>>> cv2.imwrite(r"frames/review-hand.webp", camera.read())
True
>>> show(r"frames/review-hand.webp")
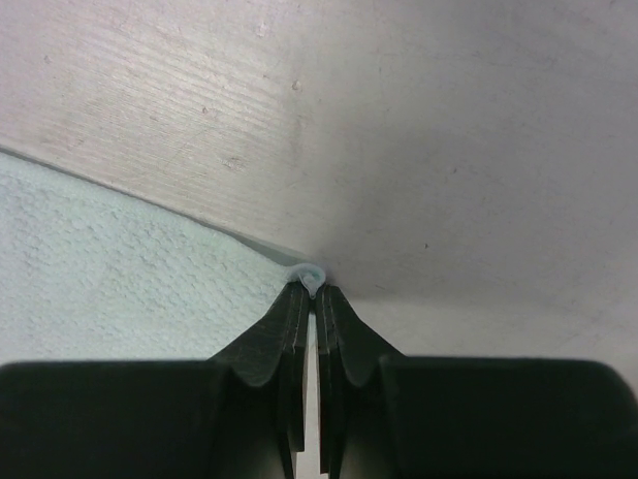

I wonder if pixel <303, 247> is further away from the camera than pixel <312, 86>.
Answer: Yes
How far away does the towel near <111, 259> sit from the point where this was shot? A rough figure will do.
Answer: About 147 millimeters.
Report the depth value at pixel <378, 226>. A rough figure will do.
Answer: It's about 129 millimeters away.
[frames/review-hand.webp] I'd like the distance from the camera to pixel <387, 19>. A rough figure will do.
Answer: It's about 92 millimeters away.
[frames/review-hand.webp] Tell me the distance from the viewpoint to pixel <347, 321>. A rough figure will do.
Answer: Its depth is about 100 millimeters.
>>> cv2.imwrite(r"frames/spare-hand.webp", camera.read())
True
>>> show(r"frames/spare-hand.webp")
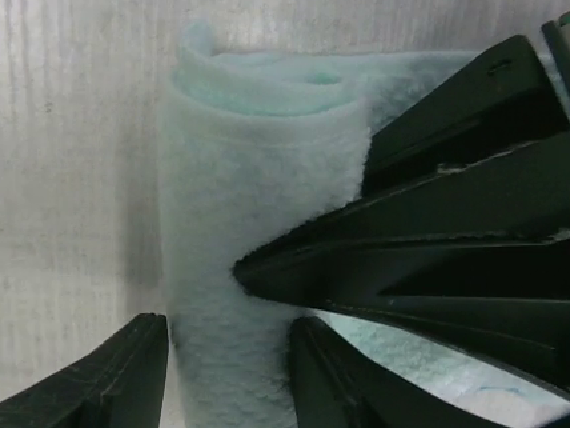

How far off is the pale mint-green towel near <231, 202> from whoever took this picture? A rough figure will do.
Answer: Its depth is about 120 millimeters.
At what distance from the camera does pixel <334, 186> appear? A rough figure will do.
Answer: 120 millimeters or so.
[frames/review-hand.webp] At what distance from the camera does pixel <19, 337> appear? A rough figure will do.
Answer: Maybe 184 millimeters.
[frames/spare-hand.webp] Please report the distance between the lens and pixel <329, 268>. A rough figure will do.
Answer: Looks like 120 millimeters.
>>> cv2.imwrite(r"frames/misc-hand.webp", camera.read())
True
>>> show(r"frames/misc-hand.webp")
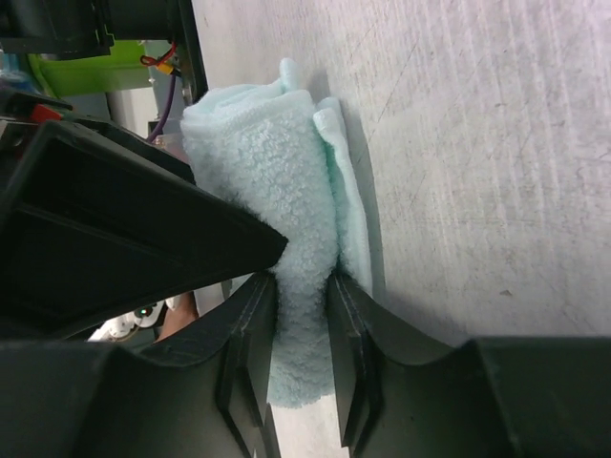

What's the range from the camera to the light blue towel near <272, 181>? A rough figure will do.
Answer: It's about 127 millimeters away.
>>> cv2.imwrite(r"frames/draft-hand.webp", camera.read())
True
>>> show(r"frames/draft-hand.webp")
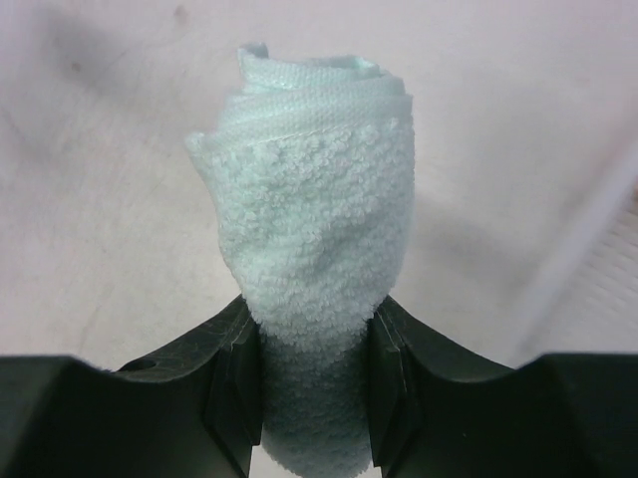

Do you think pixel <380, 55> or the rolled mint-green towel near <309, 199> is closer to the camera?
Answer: Closer: the rolled mint-green towel near <309, 199>
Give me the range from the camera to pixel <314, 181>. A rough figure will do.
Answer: I'd say 93 millimeters.
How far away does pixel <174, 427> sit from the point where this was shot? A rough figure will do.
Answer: Maybe 53 millimeters.
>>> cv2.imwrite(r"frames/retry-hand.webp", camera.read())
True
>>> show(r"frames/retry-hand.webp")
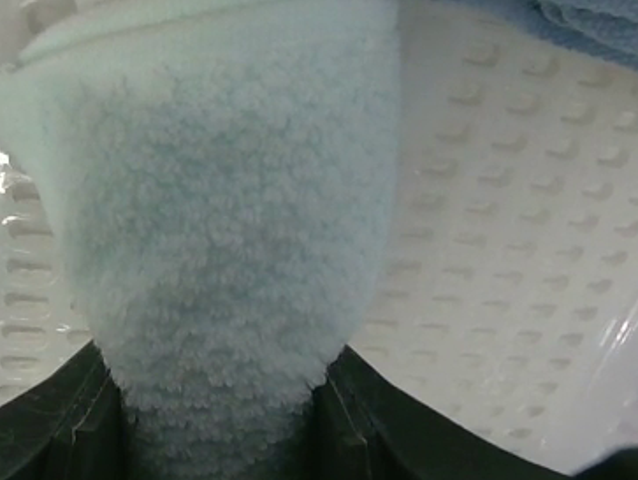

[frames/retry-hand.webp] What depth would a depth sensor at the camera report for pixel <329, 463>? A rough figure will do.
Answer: Around 97 millimeters.
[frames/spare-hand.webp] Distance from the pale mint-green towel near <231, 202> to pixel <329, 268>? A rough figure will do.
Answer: About 27 millimeters, straight-line.
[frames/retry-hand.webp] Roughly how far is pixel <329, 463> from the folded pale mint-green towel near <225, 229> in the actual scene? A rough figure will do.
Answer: Roughly 35 millimeters.
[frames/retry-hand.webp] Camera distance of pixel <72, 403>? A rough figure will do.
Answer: It's 92 millimeters away.
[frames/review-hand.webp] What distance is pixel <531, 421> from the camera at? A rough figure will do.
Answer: Close to 30 millimeters.
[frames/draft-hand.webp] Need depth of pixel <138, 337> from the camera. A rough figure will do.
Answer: It's about 394 millimeters away.
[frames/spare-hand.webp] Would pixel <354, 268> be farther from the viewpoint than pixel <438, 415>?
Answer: Yes
